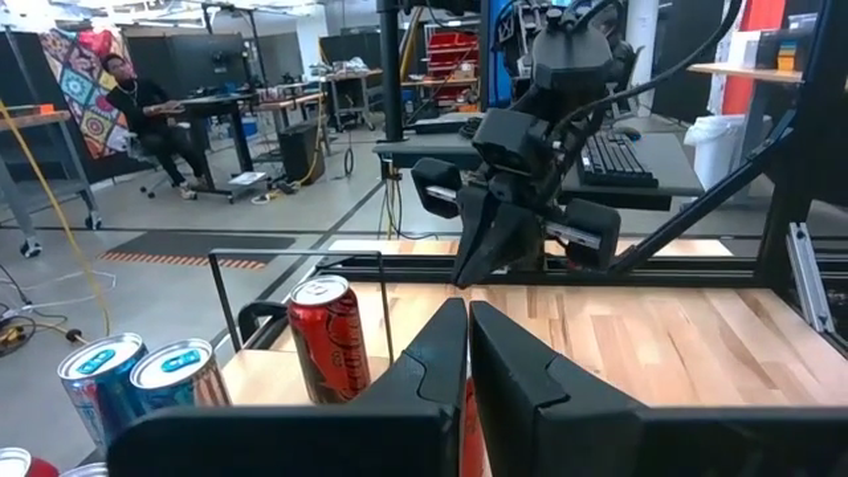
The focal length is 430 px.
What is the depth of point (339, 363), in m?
0.404
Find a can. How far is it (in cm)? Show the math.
Location: (325, 322)
Edge pixels: (296, 345), (362, 334)
Size in the image = √((362 − 296)² + (345 − 334)²) = 67 px
Physical size ≈ 6.2 cm
Distance = focal length × physical size / size in the image = 430 × 6.2 / 67 = 39.8 cm
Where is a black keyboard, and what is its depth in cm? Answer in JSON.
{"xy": [607, 164], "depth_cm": 98.3}
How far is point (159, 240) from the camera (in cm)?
330.5
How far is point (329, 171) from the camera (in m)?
4.693
